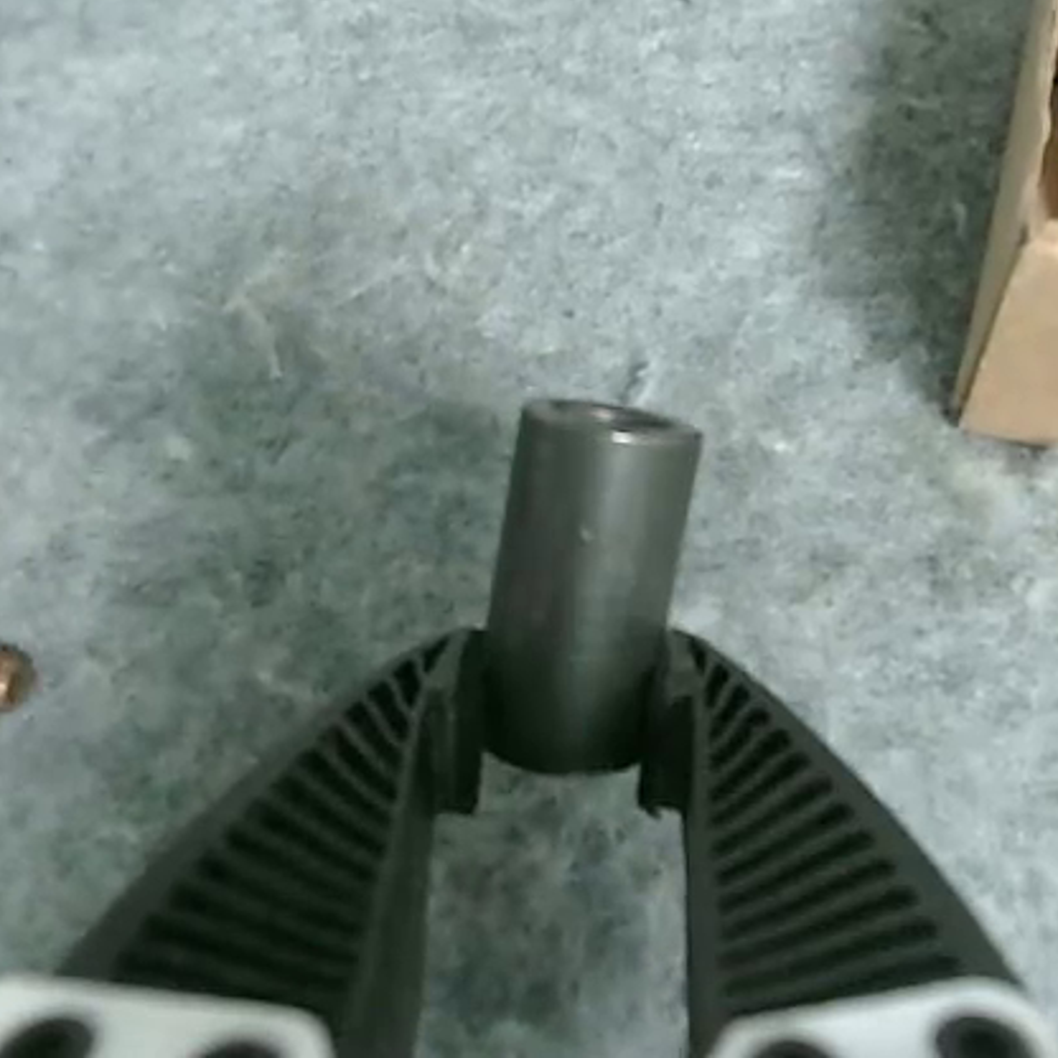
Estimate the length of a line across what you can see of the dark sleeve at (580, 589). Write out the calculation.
Physical span: about 1.9 cm
Edge pixels: (495, 573), (667, 606)
Apparent span = sqrt((667 - 495)^2 + (606 - 573)^2) = 175 px
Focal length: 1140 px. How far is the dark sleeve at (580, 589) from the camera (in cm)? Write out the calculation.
Depth = focal length * physical span / apparent span = 1140 * 1.9 / 175 = 12.4 cm
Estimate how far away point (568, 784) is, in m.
0.16
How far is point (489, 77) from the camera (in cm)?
21.7
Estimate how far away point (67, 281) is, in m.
0.21
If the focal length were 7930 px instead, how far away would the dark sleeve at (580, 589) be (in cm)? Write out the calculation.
Depth = focal length * physical span / apparent span = 7930 * 1.9 / 175 = 86.1 cm
